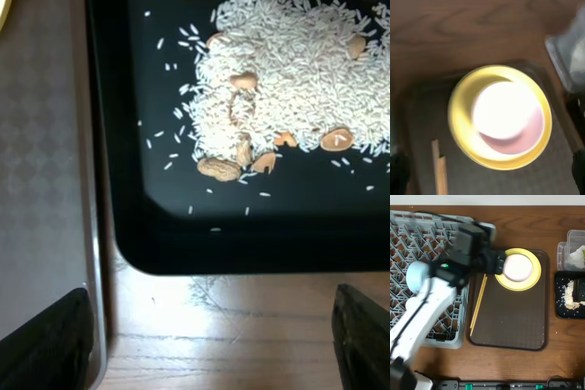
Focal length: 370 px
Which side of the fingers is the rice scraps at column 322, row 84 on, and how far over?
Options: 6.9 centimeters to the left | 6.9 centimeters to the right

6.9 centimeters to the right

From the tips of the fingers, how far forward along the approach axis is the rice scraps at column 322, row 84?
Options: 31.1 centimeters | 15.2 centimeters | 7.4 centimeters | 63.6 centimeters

15.2 centimeters

